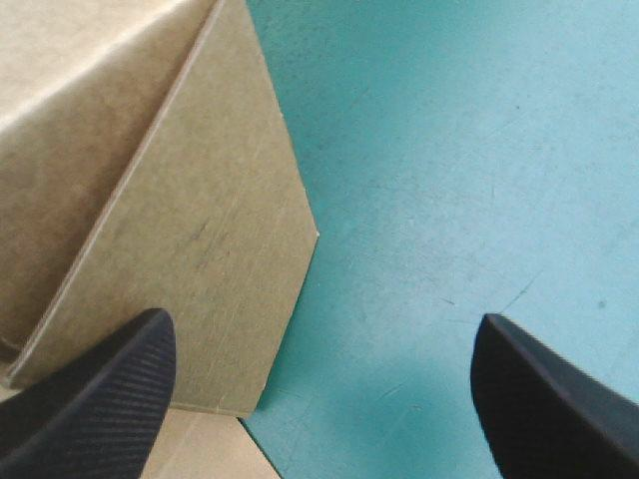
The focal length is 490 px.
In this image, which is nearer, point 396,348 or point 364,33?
point 396,348

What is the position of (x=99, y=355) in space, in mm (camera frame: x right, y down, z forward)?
(-41, 26, 93)

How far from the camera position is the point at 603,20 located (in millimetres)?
300

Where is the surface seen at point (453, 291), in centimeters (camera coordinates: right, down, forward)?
(7.2, 4.0, 26.4)

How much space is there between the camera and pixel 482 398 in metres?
0.114

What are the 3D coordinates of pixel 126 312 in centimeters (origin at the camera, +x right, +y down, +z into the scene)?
(-4.4, 2.2, 11.5)

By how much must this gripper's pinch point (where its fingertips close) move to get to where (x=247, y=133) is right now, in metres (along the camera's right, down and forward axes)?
(-0.022, -0.056, 0.021)

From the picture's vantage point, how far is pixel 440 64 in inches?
12.03

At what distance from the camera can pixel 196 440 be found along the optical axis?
0.259 meters

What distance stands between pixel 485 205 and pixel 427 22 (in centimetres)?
12.6

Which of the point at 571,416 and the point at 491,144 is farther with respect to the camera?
the point at 491,144

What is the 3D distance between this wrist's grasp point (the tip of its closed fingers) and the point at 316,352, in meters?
0.148

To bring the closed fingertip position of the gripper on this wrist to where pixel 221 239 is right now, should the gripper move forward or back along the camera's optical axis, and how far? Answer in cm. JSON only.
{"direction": "forward", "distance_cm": 2.9}

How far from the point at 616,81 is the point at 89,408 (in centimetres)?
31.4

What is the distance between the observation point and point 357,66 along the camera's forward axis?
313 mm

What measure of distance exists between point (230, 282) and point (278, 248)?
1.72 inches

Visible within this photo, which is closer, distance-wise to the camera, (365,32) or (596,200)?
(596,200)

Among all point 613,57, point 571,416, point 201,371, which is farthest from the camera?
point 613,57

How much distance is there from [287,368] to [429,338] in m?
0.077

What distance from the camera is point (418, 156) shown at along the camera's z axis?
0.951ft

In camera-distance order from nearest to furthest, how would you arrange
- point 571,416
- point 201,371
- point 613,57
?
point 571,416 < point 201,371 < point 613,57

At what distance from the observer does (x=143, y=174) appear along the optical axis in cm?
10.4

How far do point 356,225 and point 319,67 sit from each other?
109mm

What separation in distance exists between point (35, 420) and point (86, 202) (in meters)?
0.041

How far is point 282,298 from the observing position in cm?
24.3

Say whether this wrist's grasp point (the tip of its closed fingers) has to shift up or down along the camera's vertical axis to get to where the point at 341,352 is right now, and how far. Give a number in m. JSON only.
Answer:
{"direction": "down", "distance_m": 0.040}

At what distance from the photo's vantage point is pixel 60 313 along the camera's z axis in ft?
0.313
